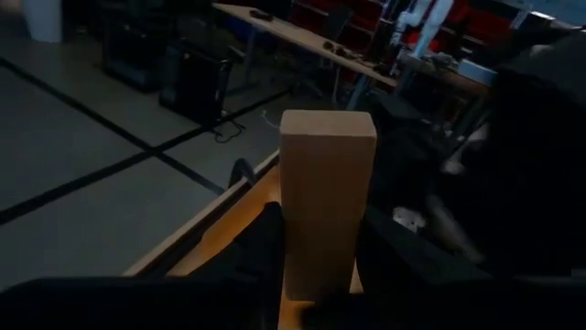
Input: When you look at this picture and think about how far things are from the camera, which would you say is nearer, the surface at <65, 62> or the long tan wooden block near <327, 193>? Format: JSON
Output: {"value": "long tan wooden block near <327, 193>"}
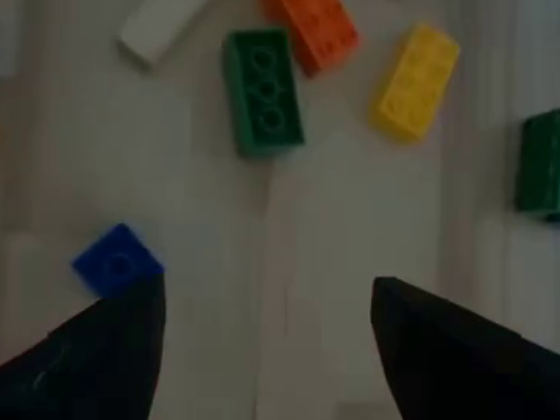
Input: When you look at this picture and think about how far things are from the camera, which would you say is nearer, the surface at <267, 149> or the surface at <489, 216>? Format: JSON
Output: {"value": "surface at <267, 149>"}
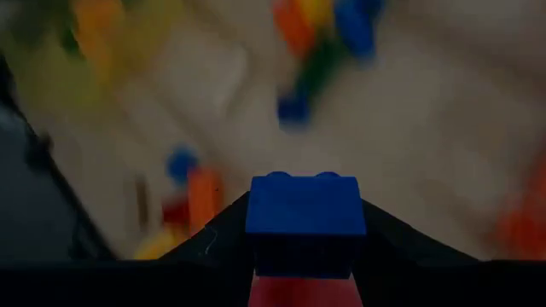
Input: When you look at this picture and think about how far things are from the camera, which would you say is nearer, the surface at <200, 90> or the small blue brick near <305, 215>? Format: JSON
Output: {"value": "small blue brick near <305, 215>"}
